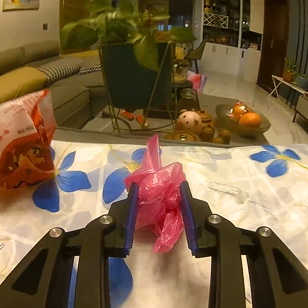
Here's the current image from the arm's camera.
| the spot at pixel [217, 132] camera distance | 531 millimeters. |
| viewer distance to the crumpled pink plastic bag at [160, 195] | 116 millimeters. |
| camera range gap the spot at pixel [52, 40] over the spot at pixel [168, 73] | 1172 millimeters. |
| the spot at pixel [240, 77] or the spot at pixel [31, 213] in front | The spot at pixel [31, 213]. |
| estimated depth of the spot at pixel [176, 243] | 128 millimeters. |
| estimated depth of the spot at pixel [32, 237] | 112 millimeters. |
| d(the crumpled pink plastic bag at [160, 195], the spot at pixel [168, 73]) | 311 millimeters. |
